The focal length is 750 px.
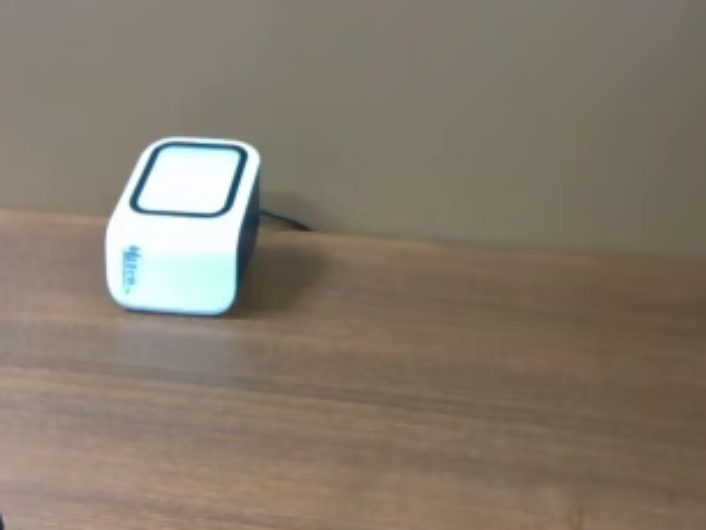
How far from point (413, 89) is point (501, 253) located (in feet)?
0.500

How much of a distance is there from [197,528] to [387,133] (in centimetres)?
35.3

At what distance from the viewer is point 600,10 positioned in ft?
1.755

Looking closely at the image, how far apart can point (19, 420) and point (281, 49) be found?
0.326 m

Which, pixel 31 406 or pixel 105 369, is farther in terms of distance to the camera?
pixel 105 369

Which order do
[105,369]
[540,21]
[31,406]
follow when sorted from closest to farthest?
[31,406]
[105,369]
[540,21]

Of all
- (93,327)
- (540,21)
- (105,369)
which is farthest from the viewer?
(540,21)

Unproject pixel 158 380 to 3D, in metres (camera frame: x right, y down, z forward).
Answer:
(-0.114, 0.068, 0.443)

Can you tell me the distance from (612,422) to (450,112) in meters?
0.271

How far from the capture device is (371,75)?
22.70 inches

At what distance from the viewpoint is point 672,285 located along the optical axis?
0.574 meters

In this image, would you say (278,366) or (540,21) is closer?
(278,366)

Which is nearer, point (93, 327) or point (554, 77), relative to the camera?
point (93, 327)

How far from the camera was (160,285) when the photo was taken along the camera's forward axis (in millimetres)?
502

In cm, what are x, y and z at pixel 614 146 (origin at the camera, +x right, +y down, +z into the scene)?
(20.3, -9.2, 57.8)

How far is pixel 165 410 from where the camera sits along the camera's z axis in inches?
16.49

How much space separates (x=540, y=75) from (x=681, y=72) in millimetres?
102

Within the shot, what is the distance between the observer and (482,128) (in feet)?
1.917

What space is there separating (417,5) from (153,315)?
0.958ft

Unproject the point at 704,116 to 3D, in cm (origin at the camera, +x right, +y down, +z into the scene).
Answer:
(26.5, -11.2, 55.8)

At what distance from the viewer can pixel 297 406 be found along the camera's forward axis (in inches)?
16.79

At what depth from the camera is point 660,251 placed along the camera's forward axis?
612 millimetres

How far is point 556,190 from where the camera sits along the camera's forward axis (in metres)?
0.599
